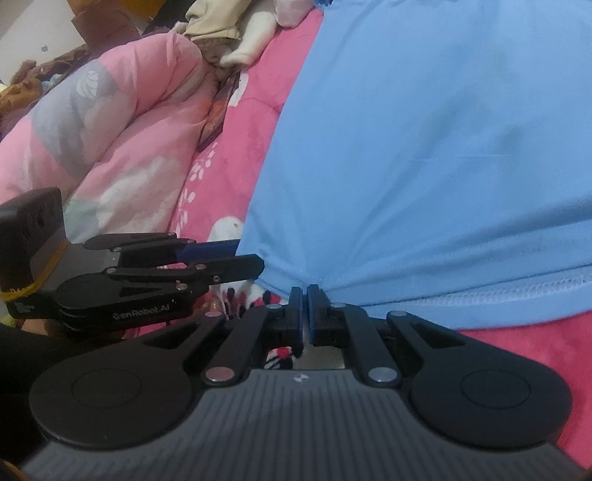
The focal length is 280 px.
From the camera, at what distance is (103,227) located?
0.307 metres

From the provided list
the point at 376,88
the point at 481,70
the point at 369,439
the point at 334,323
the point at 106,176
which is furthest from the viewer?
the point at 106,176

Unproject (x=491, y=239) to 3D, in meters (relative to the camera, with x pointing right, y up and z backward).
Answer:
(0.087, -0.003, -0.106)

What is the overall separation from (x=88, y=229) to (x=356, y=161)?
1.156ft

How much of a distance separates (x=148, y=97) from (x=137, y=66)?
5.7 centimetres

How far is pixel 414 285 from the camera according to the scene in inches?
5.00

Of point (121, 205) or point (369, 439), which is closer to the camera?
point (369, 439)

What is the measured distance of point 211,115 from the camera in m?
0.429

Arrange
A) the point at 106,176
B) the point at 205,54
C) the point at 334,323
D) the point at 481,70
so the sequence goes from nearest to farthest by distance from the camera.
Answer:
the point at 334,323 < the point at 481,70 < the point at 106,176 < the point at 205,54

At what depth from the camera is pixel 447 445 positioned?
33mm

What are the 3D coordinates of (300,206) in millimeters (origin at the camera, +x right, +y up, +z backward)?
(-1, 18, -189)

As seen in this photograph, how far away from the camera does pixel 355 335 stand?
76 mm

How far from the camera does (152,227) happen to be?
346 millimetres

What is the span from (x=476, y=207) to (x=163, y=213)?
0.369 metres

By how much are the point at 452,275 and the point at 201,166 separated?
343 mm

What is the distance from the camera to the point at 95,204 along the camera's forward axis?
0.301m

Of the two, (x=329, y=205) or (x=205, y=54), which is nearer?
(x=329, y=205)

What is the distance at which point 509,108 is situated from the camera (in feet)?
0.365

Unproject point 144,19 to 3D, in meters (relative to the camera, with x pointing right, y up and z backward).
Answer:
(-1.203, 1.639, -1.382)

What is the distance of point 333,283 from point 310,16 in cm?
40.9

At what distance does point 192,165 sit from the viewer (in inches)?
15.50

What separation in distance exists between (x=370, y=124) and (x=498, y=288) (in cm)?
13.7

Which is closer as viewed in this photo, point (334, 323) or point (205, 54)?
point (334, 323)
